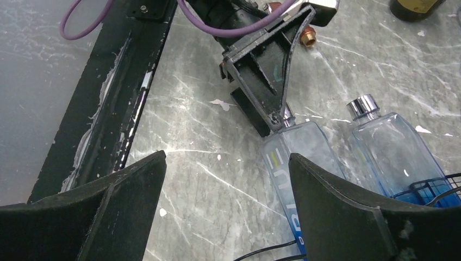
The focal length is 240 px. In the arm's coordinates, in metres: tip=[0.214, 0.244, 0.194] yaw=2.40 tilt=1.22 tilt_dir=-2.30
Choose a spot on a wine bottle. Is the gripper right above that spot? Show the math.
Wine bottle: at (418, 13)
Spot straight below the gripper: (235, 189)
Offset right in the picture ≈ 0.300 m
Offset up in the picture ≈ 0.279 m
Picture right, in the arm's axes = (cos(yaw), sin(yaw)) = (cos(2.40), sin(2.40)) = (-0.737, 0.675)
Picture up, in the arm's axes = (-sin(yaw), cos(yaw)) = (-0.675, -0.737)
Move = offset right × picture right + offset up × picture up = 0.300 × (-0.737, 0.675) + 0.279 × (-0.675, -0.737) = (-0.409, -0.003) m
Goal = tip + move = (0.214, 0.244) + (-0.409, -0.003) = (-0.195, 0.241) m
Distance to move = √((-0.409)² + (-0.003)²) = 0.409 m
Lined up (within 0.02 m)? 0.409 ≥ 0.02, so no
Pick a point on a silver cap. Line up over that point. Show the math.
Silver cap: at (362, 106)
Spot straight below the gripper: (235, 189)
Offset right in the picture ≈ 0.158 m
Offset up in the picture ≈ 0.093 m
Picture right, in the arm's axes = (cos(yaw), sin(yaw)) = (cos(2.40), sin(2.40)) = (-0.737, 0.675)
Picture up, in the arm's axes = (-sin(yaw), cos(yaw)) = (-0.675, -0.737)
Move = offset right × picture right + offset up × picture up = 0.158 × (-0.737, 0.675) + 0.093 × (-0.675, -0.737) = (-0.179, 0.038) m
Goal = tip + move = (0.214, 0.244) + (-0.179, 0.038) = (0.035, 0.282) m
Distance to move = √((-0.179)² + 0.038²) = 0.183 m
Lined up already (within 0.02 m)? 0.183 ≥ 0.02, so no
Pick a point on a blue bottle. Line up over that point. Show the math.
Blue bottle: at (392, 153)
Spot straight below the gripper: (235, 189)
Offset right in the picture ≈ 0.178 m
Offset up in the picture ≈ 0.032 m
Picture right, in the arm's axes = (cos(yaw), sin(yaw)) = (cos(2.40), sin(2.40)) = (-0.737, 0.675)
Picture up, in the arm's axes = (-sin(yaw), cos(yaw)) = (-0.675, -0.737)
Move = offset right × picture right + offset up × picture up = 0.178 × (-0.737, 0.675) + 0.032 × (-0.675, -0.737) = (-0.153, 0.097) m
Goal = tip + move = (0.214, 0.244) + (-0.153, 0.097) = (0.061, 0.341) m
Distance to move = √((-0.153)² + 0.097²) = 0.181 m
Lined up already (within 0.02 m)? 0.181 ≥ 0.02, so no
